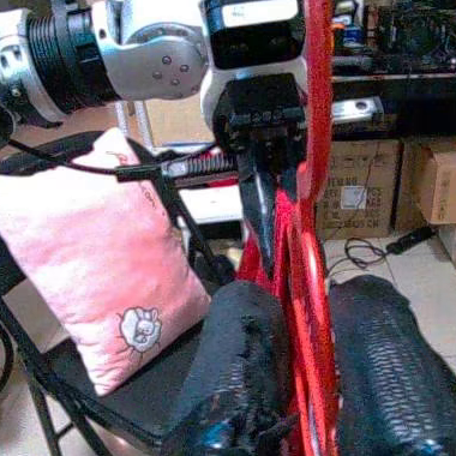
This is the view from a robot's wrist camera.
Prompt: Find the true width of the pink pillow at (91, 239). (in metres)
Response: ~0.24 metres

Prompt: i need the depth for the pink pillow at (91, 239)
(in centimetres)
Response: ~78 centimetres

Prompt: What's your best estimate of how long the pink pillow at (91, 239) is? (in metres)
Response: ~0.35 metres

